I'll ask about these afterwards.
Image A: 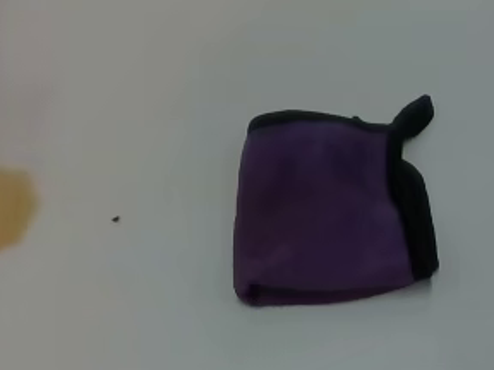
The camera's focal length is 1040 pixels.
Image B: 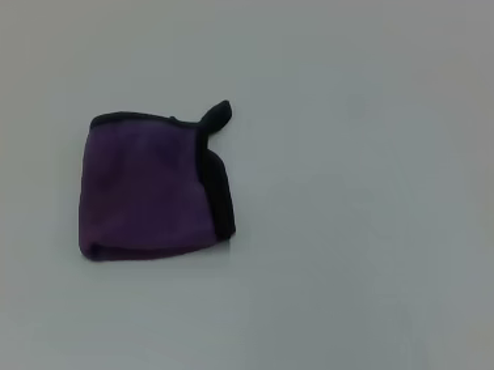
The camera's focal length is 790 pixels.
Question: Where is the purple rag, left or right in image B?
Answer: left

